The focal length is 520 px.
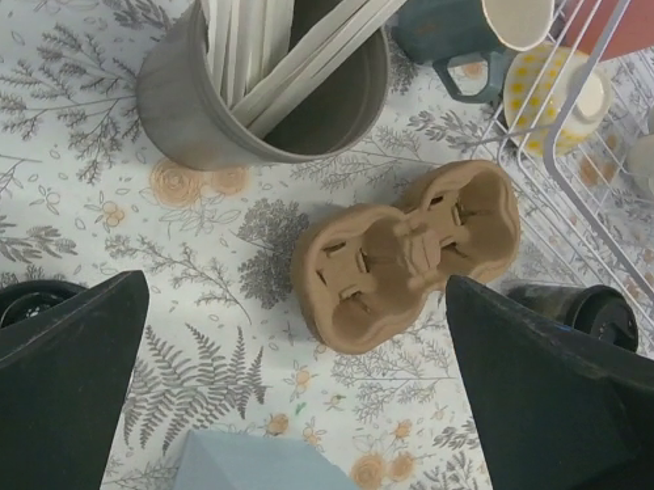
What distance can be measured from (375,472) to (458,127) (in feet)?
1.132

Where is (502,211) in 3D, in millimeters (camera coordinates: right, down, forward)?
(153, -30, 457)

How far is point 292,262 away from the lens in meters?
0.382

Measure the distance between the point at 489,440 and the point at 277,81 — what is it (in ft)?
0.760

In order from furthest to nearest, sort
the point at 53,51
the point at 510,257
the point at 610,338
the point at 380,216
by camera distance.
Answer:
the point at 610,338, the point at 510,257, the point at 380,216, the point at 53,51

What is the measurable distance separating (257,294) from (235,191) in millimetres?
85

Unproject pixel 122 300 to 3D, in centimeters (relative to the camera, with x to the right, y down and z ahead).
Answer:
(-5.3, 1.4, 13.0)

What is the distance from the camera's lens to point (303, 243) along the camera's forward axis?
37.8cm

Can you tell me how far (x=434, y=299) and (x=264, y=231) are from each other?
19.9 centimetres

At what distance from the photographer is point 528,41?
396 mm

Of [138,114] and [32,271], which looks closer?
[32,271]

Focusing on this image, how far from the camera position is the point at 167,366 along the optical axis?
15.21 inches

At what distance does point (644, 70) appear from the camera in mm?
671

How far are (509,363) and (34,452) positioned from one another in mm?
92

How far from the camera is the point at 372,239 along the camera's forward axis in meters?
0.428

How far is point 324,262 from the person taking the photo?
422mm

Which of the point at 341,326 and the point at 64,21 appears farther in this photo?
the point at 341,326

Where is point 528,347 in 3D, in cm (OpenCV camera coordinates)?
(3.8, 1.9, 10.0)

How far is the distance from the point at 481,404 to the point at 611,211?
62.8 cm

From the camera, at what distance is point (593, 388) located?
0.079 m

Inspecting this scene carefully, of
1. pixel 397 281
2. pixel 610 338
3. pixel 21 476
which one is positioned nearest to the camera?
pixel 21 476

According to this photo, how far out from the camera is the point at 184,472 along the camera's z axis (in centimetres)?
38.7

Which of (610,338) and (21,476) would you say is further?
(610,338)
